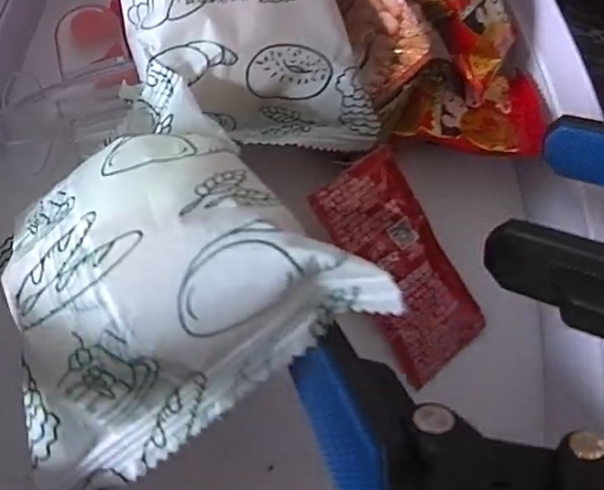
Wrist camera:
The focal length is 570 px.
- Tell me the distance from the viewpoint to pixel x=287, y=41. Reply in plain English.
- Pixel x=287, y=41 sits about 16.3 centimetres away.
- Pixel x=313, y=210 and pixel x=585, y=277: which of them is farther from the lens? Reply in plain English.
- Pixel x=313, y=210 is the farther one.
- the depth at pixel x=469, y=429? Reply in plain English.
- It's about 8.6 centimetres away.
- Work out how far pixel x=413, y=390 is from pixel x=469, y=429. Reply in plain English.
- I'd say 10.4 centimetres.
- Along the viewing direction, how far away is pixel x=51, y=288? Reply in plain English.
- 10.5 centimetres or so.
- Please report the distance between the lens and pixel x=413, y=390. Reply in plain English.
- Somewhere near 18.7 centimetres.
